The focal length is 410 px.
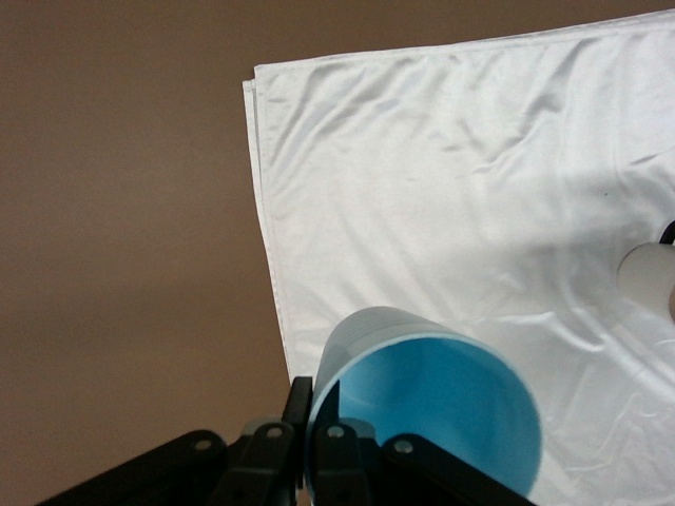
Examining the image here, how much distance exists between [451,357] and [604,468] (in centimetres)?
56.6

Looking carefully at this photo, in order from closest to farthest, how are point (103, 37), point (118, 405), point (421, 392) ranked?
point (421, 392), point (103, 37), point (118, 405)

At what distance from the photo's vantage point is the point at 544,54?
49.1 cm

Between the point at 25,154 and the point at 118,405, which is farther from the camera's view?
the point at 118,405

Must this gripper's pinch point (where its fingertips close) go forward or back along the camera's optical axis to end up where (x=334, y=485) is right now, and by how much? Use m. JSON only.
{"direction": "back", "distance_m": 0.076}

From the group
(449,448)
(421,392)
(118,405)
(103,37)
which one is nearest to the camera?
(449,448)

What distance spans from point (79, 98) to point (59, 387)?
0.390 metres

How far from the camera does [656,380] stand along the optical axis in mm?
564

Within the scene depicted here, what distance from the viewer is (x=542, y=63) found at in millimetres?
493

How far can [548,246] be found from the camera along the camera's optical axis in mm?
532

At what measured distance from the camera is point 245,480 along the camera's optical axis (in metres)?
0.089

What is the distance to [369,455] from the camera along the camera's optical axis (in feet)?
0.374

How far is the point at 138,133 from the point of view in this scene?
20.03 inches

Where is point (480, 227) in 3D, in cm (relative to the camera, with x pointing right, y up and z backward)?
(18.0, 3.9, -52.7)

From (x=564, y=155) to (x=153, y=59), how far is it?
52.4 centimetres

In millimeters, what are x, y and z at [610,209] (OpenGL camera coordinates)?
(348, 62, -524)

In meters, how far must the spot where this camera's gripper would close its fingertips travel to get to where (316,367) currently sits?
0.404

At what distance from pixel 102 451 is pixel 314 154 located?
20.35 inches

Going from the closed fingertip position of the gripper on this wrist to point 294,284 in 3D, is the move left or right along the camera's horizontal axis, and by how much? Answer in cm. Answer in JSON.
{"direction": "left", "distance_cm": 5.0}

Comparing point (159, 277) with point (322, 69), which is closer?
point (322, 69)

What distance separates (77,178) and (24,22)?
0.187 meters

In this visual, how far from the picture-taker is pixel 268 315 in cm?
54.9

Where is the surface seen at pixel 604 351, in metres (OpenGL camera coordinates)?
(0.363, -0.130, -0.557)

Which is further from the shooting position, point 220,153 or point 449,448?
point 220,153

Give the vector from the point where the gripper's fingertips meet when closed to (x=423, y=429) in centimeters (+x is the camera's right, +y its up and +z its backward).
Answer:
(5.2, -2.4, -4.0)

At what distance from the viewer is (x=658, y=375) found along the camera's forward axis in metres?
0.563

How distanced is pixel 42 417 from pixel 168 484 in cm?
63.2
